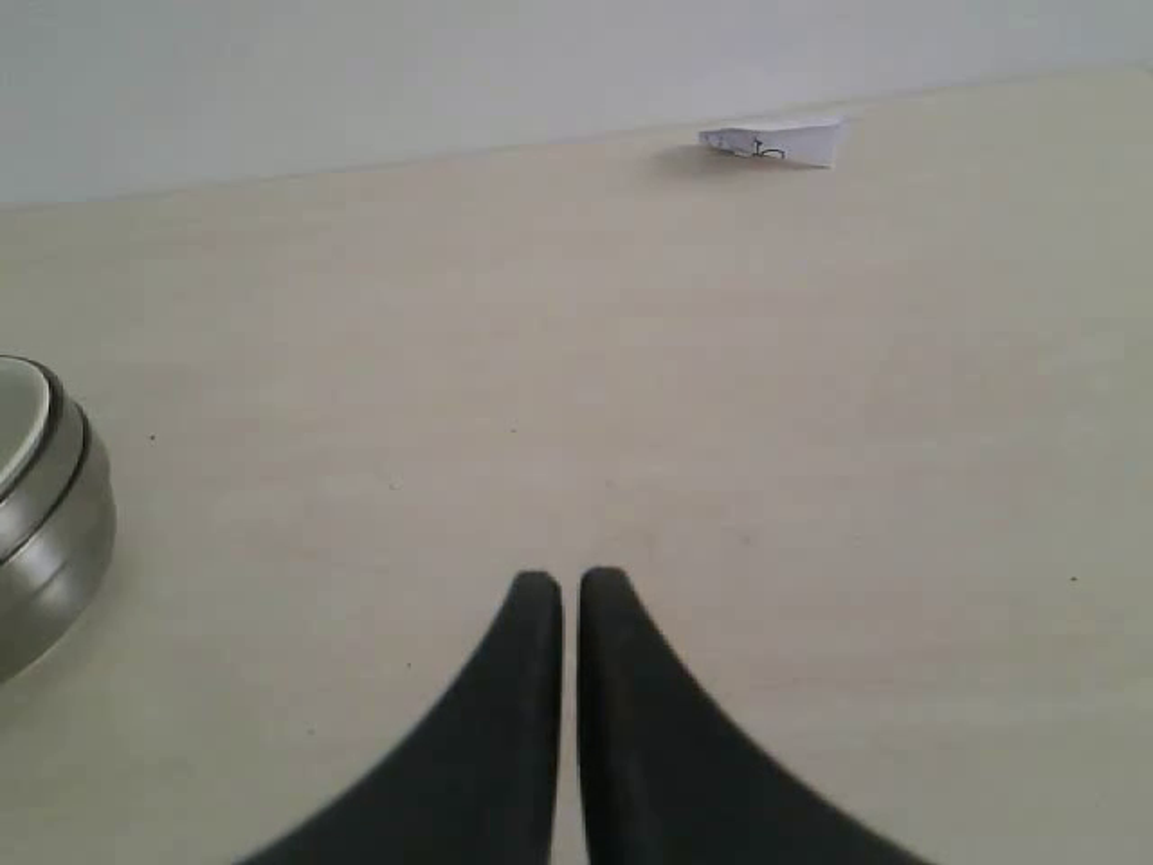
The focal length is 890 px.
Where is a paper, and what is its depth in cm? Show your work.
Position in the image: (775, 137)
Edge pixels: (699, 142), (840, 142)
Span in pixels = 840 - 699 = 141 px
Physical span: about 9.4 cm
Depth = focal length * physical span / span in pixels = 890 * 9.4 / 141 = 59.3 cm
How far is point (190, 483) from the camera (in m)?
0.407
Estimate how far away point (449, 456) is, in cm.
39.7
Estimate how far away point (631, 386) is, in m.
0.419
